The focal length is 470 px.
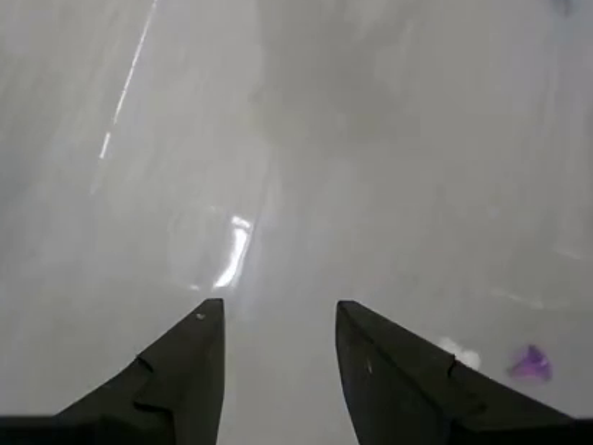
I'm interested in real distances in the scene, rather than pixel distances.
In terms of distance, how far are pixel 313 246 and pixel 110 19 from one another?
17.2 cm

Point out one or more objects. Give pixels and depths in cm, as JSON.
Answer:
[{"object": "purple trinket", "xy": [528, 363], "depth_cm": 30.5}]

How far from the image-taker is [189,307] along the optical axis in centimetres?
24.3

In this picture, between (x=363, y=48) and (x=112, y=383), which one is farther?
(x=363, y=48)

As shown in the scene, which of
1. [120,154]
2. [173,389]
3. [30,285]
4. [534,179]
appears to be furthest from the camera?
[534,179]

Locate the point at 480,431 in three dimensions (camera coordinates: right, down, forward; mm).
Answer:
(21, 24, 56)

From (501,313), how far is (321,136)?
0.158 meters

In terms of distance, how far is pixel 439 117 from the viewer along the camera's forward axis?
0.313 metres

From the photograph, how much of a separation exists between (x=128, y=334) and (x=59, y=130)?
0.375 feet

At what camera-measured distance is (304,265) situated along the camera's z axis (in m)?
0.268

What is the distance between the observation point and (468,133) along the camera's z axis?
31.9 centimetres

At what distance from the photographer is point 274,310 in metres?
0.258

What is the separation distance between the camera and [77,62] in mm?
244

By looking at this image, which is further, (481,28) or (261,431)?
(481,28)

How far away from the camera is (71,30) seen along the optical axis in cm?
24.6

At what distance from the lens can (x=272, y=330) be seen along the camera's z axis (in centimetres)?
25.6

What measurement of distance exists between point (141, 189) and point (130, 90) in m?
0.056

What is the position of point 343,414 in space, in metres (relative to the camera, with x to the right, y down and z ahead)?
(0.026, 0.107, 0.261)
